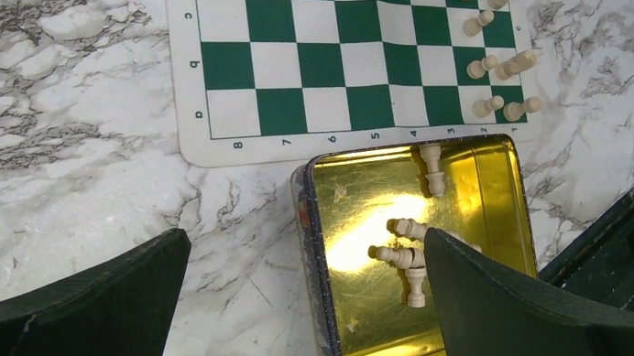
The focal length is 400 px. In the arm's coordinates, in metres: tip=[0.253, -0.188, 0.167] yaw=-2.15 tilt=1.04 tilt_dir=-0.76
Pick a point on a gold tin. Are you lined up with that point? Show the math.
Gold tin: at (359, 188)
Going straight down, the gripper lands at: (252, 240)
Error right in the image: about 0.084 m
Error up in the image: about 0.040 m
Image right, in the arm's axes = (cos(yaw), sin(yaw)) = (cos(-2.15), sin(-2.15)) = (-0.547, -0.837)
Image up, in the arm's axes = (-sin(yaw), cos(yaw)) = (0.837, -0.547)
Move = error right * image right + error up * image up = 0.084 * (-0.547, -0.837) + 0.040 * (0.837, -0.547) = (-0.012, -0.092) m
New position = tip + move = (0.253, -0.188) + (-0.012, -0.092) = (0.241, -0.280) m
Length of the move = sqrt((-0.012)^2 + (-0.092)^2) = 0.093 m
Lined up (within 0.02 m)? 0.093 >= 0.02, so no
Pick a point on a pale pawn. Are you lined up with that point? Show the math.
Pale pawn: at (484, 106)
Going straight down, the gripper lands at: (252, 240)
Error right in the image: about 0.201 m
Error up in the image: about 0.118 m
Image right, in the arm's axes = (cos(yaw), sin(yaw)) = (cos(-2.15), sin(-2.15)) = (-0.547, -0.837)
Image up, in the arm's axes = (-sin(yaw), cos(yaw)) = (0.837, -0.547)
Move = error right * image right + error up * image up = 0.201 * (-0.547, -0.837) + 0.118 * (0.837, -0.547) = (-0.011, -0.233) m
New position = tip + move = (0.253, -0.188) + (-0.011, -0.233) = (0.242, -0.421) m
Length of the move = sqrt((-0.011)^2 + (-0.233)^2) = 0.233 m
Lined up (within 0.02 m)? 0.233 >= 0.02, so no
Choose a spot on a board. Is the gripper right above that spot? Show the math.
Board: at (324, 51)
Going straight down, the gripper lands at: (252, 240)
Error right in the image: about 0.054 m
Error up in the image: about 0.151 m
Image right, in the arm's axes = (cos(yaw), sin(yaw)) = (cos(-2.15), sin(-2.15)) = (-0.547, -0.837)
Image up, in the arm's axes = (-sin(yaw), cos(yaw)) = (0.837, -0.547)
Move = error right * image right + error up * image up = 0.054 * (-0.547, -0.837) + 0.151 * (0.837, -0.547) = (0.097, -0.128) m
New position = tip + move = (0.253, -0.188) + (0.097, -0.128) = (0.350, -0.316) m
Length of the move = sqrt(0.097^2 + (-0.128)^2) = 0.161 m
Lined up (within 0.02 m)? 0.161 >= 0.02, so no
